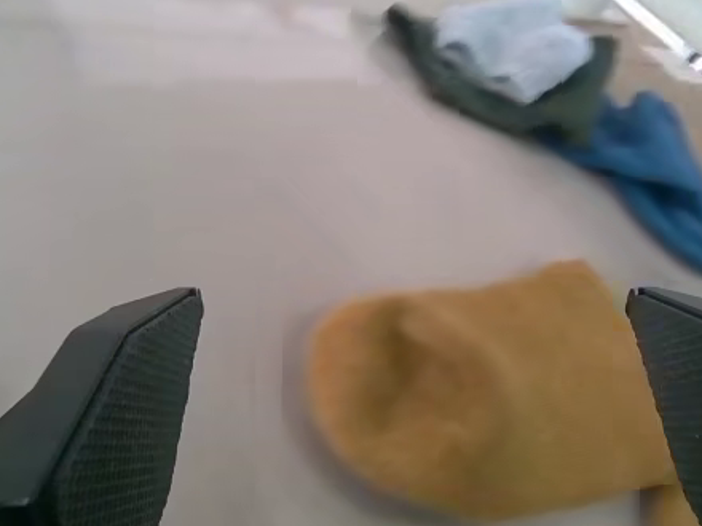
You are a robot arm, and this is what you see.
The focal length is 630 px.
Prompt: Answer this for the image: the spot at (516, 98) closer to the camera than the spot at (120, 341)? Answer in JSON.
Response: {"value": false}

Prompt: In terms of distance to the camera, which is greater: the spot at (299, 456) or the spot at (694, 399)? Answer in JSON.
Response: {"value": "spot at (299, 456)"}

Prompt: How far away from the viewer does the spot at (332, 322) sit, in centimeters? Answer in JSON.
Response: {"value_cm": 17.0}

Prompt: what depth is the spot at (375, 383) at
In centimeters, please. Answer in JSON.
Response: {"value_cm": 16.2}

